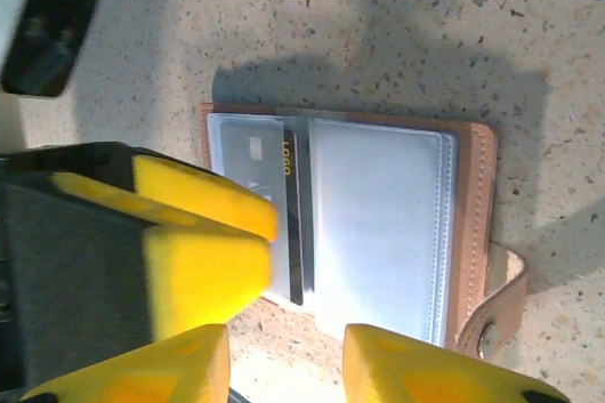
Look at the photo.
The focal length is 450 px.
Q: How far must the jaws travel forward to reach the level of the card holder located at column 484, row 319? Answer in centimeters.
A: 2.2
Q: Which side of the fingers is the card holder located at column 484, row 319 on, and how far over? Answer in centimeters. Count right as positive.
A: +5.3
